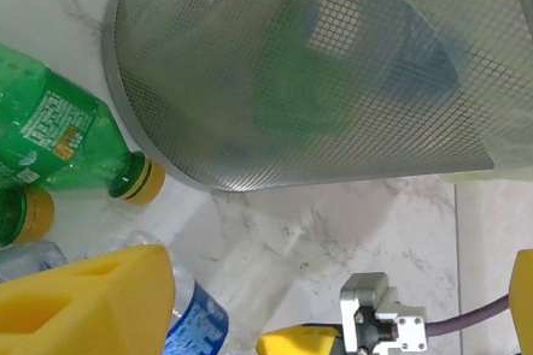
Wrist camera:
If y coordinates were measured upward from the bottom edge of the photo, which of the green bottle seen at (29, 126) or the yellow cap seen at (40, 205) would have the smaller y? The yellow cap
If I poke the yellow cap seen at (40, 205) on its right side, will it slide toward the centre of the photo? No
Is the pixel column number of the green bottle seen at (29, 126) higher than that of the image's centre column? No
